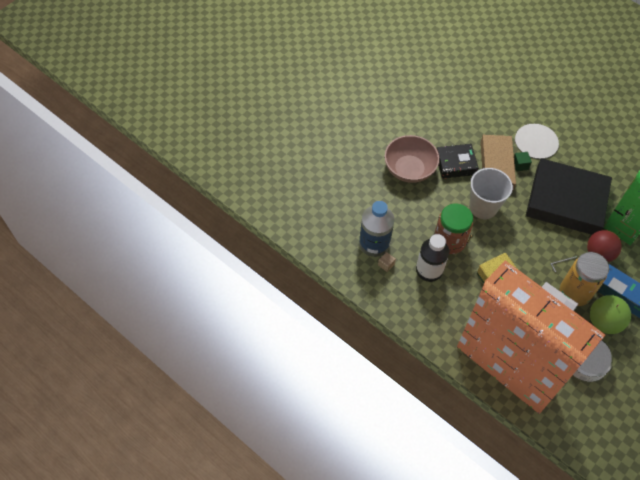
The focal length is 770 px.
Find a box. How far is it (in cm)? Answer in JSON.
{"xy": [526, 337], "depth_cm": 128.9}
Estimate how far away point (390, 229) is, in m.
1.53
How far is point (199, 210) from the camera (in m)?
2.65
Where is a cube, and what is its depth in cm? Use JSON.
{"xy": [522, 161], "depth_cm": 169.8}
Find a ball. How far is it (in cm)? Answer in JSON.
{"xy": [605, 245], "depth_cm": 155.6}
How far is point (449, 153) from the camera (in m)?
1.71
